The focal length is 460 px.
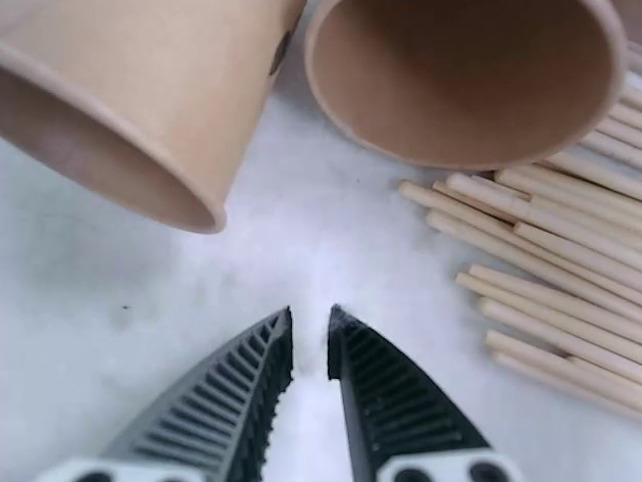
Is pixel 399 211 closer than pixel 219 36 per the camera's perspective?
No

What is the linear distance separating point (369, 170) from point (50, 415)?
117 mm

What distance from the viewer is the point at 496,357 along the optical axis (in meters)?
0.14

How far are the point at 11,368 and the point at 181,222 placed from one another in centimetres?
6.7

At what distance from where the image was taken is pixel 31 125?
113 mm

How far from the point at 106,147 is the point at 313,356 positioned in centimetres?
8.1

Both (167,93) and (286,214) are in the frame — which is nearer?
(167,93)

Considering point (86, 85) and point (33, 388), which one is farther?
point (33, 388)

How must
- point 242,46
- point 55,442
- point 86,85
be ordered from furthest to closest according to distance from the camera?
point 55,442
point 242,46
point 86,85

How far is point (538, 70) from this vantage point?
11.7cm

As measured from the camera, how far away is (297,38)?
6.01 inches

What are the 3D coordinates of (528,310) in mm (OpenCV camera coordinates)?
(62, 21, 138)

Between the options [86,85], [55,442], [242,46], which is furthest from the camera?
[55,442]

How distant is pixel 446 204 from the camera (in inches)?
5.51

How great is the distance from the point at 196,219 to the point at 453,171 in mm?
81

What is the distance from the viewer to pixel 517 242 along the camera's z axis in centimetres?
14.0

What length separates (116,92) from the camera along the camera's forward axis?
74 mm

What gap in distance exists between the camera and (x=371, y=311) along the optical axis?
13.9 cm

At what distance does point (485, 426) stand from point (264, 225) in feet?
0.29

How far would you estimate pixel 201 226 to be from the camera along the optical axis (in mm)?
114

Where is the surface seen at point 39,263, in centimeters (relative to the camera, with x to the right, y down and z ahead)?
(-8.3, 0.7, 13.6)

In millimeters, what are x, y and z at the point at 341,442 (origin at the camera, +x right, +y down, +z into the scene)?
(6, 58, 132)

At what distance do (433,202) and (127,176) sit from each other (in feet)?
0.29
